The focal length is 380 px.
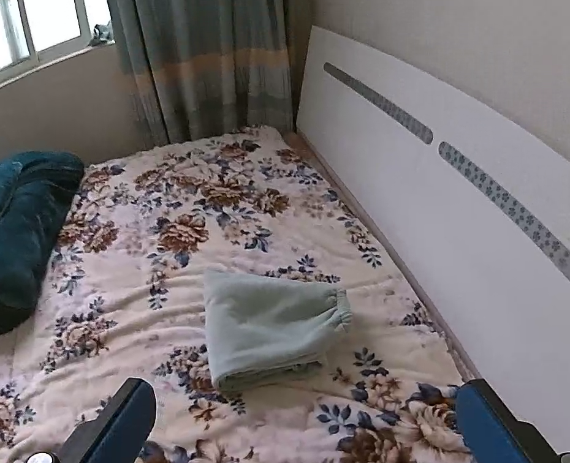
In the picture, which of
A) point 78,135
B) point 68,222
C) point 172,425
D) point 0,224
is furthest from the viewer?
point 78,135

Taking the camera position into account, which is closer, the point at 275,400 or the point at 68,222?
the point at 275,400

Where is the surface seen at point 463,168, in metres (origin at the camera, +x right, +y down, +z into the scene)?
(0.423, -0.159, 0.825)

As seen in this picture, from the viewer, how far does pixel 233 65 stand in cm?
160.5

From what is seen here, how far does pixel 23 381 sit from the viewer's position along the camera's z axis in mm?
771

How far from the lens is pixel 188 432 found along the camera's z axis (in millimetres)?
695

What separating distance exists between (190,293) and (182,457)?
1.450ft

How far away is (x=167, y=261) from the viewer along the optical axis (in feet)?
3.497

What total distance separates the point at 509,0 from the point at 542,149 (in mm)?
345

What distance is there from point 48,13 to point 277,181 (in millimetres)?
1422

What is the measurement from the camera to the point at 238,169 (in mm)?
1409

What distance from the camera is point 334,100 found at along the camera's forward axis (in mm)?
1391

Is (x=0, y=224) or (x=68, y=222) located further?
(x=68, y=222)

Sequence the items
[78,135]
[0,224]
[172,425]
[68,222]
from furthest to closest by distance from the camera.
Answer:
[78,135], [68,222], [0,224], [172,425]

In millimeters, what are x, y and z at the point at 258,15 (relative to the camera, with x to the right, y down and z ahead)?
(-125, -951, 1455)

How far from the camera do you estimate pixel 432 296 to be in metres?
0.963

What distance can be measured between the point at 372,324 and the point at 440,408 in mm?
268

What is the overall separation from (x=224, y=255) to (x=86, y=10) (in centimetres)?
140.3

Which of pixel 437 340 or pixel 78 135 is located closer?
pixel 437 340

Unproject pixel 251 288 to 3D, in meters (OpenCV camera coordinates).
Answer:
(-0.078, 0.131, 0.874)

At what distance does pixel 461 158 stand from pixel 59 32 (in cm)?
180.6

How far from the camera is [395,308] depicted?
3.017ft

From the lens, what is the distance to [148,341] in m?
0.875
